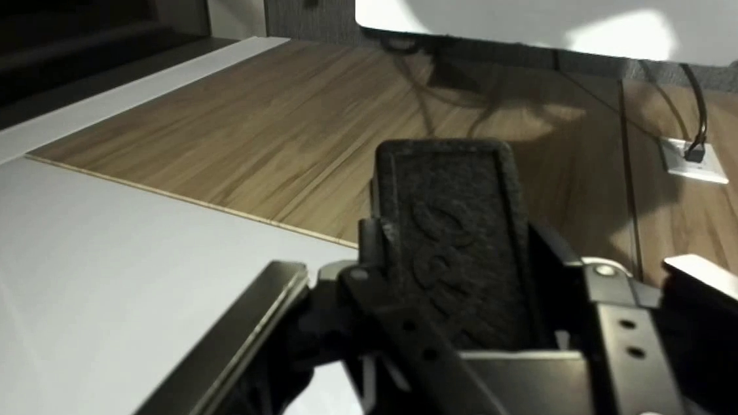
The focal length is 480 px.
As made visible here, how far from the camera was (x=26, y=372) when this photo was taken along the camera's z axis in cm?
45.0

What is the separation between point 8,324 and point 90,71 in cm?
91.2

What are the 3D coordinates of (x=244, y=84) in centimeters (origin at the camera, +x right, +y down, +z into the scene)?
(-29.5, -29.3, 113.6)

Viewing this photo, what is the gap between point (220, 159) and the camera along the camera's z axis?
0.80m

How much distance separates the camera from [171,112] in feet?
3.19

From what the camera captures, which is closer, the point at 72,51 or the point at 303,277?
the point at 303,277

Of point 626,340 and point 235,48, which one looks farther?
point 235,48

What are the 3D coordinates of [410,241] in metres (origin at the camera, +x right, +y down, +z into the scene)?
(0.014, 0.011, 0.159)

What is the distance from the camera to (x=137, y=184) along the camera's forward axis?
72.5 centimetres

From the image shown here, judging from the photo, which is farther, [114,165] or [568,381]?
[114,165]

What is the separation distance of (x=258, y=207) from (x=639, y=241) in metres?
0.52

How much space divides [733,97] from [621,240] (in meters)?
0.76

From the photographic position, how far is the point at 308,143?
0.86m

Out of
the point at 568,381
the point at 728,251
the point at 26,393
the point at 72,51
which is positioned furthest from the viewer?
the point at 72,51

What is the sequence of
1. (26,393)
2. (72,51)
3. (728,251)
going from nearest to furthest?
(26,393) < (728,251) < (72,51)

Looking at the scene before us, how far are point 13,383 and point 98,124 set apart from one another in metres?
0.60

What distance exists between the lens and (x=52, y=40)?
110.9 cm

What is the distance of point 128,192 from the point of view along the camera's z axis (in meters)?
0.71

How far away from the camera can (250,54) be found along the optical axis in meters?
1.36

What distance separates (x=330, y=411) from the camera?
1.485 ft

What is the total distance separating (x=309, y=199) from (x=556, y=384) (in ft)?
2.04

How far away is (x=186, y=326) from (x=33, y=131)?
63.0 cm

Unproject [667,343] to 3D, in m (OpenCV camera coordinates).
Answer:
(0.072, 0.033, 0.116)
